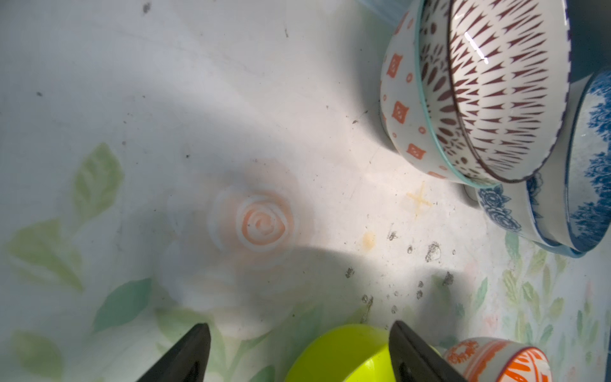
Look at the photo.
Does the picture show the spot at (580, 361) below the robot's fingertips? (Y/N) Y.
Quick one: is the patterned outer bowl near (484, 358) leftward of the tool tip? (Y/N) N
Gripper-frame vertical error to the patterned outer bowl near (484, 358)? Move the gripper 0.068 m down.
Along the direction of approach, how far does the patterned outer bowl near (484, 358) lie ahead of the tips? Estimated 0.024 m.
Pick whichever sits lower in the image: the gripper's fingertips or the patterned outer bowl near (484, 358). The patterned outer bowl near (484, 358) is lower in the image.
